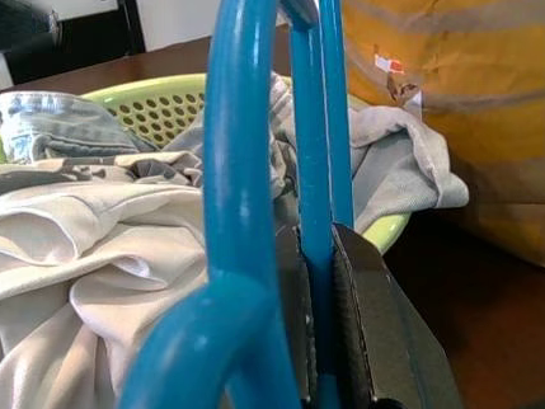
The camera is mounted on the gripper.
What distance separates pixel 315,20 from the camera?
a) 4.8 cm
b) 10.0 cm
b
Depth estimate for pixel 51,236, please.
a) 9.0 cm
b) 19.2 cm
b
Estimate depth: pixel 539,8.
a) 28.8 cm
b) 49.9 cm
a
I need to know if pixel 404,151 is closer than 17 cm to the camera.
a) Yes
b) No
b
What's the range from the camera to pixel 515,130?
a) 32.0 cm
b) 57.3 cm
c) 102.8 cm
a
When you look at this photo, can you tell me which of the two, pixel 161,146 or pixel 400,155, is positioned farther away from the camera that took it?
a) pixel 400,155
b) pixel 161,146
b
